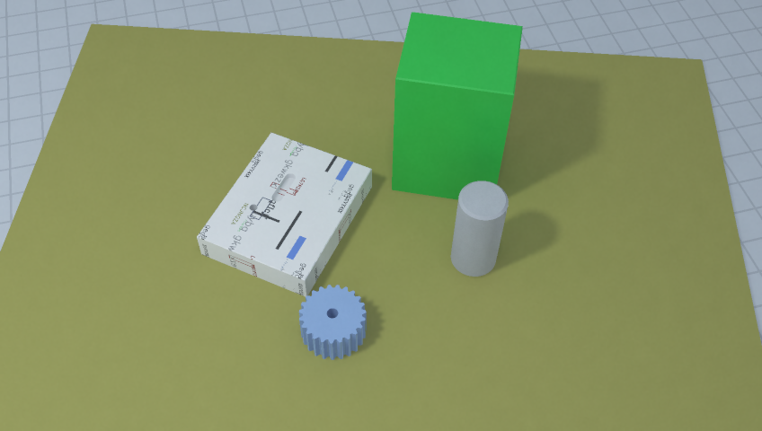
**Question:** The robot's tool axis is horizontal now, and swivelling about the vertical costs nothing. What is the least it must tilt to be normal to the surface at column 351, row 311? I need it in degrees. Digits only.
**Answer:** 90

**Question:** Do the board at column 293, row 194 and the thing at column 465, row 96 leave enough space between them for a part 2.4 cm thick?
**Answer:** no

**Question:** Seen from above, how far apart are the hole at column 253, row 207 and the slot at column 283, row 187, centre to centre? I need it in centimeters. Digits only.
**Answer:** 2.3

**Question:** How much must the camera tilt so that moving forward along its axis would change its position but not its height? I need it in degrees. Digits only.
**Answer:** 54

